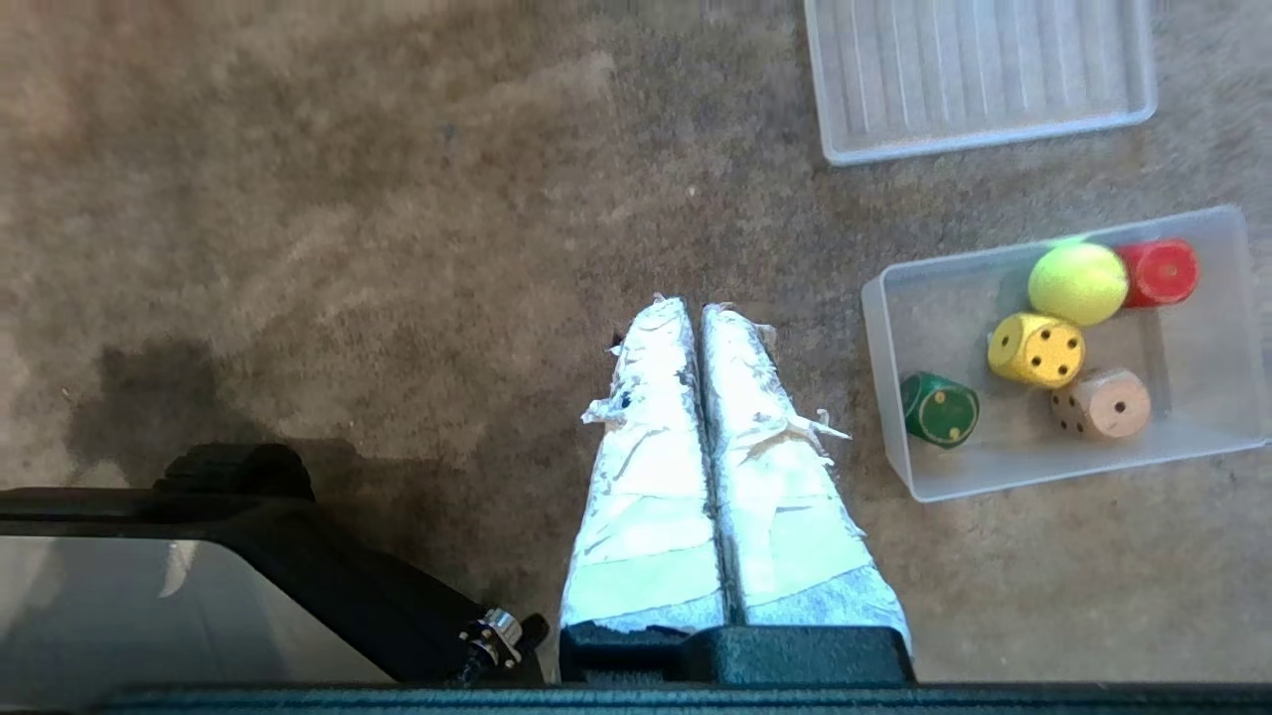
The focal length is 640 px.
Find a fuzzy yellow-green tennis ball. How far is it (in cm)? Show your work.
Pixel: (1079, 284)
Endpoints: (1066, 319), (1092, 244)
Size in the image = sqrt((1092 - 1066)**2 + (319 - 244)**2) = 79 px
Physical size ~ 6.0 cm
Depth = focal length * physical size / size in the image = 640 * 6.0 / 79 = 48.6 cm
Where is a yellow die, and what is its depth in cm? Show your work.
Pixel: (1035, 341)
Endpoints: (1028, 382), (1045, 316)
Size in the image = sqrt((1045 - 1028)**2 + (382 - 316)**2) = 68 px
Physical size ~ 5.3 cm
Depth = focal length * physical size / size in the image = 640 * 5.3 / 68 = 49.9 cm
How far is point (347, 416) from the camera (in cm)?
56.5
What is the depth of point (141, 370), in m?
0.57
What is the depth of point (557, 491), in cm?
56.3
